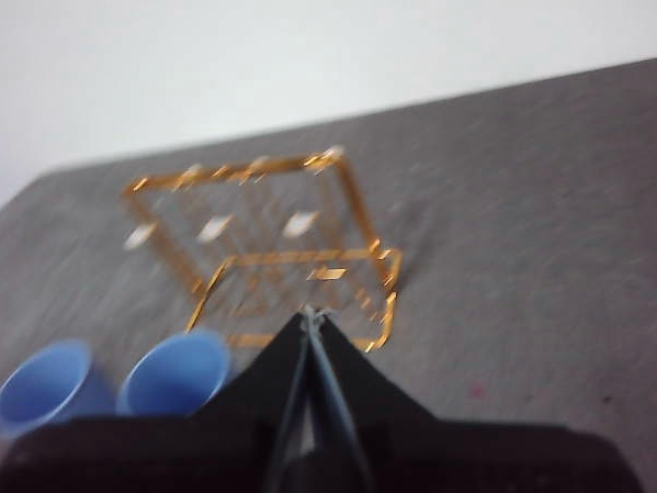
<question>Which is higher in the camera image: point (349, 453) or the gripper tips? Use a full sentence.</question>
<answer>The gripper tips are higher in the camera image.</answer>
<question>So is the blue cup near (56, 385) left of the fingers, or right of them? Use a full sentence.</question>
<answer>Relative to the gripper, the blue cup near (56, 385) is on the left.</answer>
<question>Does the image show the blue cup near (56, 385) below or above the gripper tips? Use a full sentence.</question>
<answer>The blue cup near (56, 385) appears below the gripper tips in the image.</answer>
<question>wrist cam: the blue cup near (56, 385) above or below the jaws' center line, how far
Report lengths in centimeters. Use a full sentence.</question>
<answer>In the wrist view, the vertical jog that puts the tool tip in line with the blue cup near (56, 385) is 21.7cm down.</answer>
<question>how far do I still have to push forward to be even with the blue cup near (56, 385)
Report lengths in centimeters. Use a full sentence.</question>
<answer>Along the tool axis, the blue cup near (56, 385) sits beyond the tool tip by 24.5cm.</answer>
